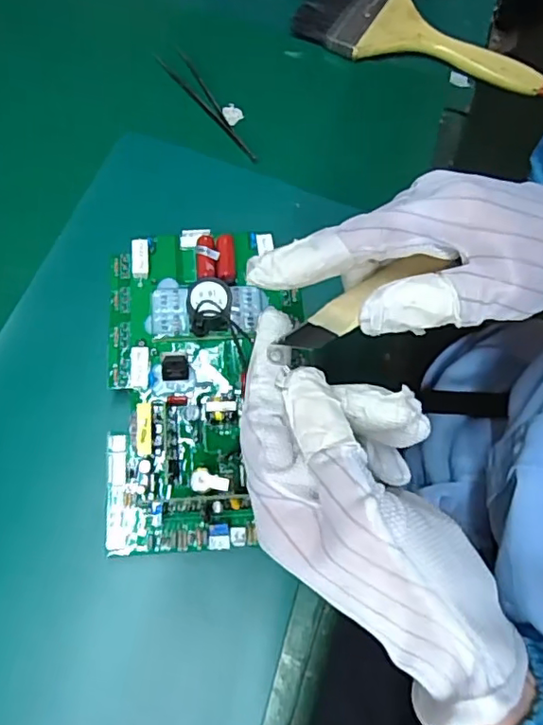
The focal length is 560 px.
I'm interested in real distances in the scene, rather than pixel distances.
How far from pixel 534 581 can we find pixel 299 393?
11.8 centimetres

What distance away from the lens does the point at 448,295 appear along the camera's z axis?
0.807ft

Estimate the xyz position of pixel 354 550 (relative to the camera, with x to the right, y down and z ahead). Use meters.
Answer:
(0.027, 0.063, 0.217)

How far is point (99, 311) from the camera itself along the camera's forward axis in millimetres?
372

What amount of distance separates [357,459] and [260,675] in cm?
15.3

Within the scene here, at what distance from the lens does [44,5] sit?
1.575 feet

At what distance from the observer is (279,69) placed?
0.436m

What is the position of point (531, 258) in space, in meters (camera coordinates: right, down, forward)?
(0.105, -0.045, 0.240)

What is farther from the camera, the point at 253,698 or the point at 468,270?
the point at 253,698

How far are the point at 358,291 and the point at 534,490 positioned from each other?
111 mm

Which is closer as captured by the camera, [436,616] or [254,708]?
[436,616]

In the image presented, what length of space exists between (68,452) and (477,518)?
25.6 cm

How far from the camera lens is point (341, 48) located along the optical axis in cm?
42.9

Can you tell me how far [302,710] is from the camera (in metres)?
0.315

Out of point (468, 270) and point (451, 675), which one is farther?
point (468, 270)

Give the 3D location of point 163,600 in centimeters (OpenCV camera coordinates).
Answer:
(-6.1, 12.6, 32.8)

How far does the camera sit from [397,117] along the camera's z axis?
435 millimetres

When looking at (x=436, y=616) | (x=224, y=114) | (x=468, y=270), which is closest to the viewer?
(x=436, y=616)

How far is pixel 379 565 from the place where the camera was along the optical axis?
0.217 metres

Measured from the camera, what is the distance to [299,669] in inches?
12.54

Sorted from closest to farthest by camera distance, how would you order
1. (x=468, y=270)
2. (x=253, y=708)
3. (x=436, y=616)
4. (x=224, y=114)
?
(x=436, y=616) < (x=468, y=270) < (x=253, y=708) < (x=224, y=114)

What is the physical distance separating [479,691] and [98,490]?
21.8cm

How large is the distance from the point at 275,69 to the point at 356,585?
0.386 m
